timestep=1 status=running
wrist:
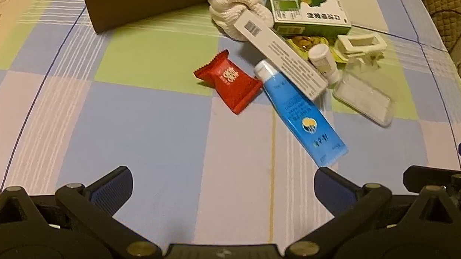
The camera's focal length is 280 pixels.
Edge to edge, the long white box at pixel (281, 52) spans 2.6 cm.
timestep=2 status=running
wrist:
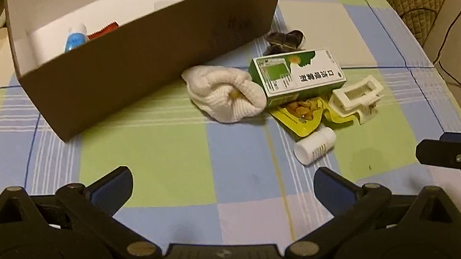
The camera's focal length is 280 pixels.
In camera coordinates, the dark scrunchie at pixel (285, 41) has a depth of 36.0 cm.
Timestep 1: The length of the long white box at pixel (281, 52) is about 12.7 cm.
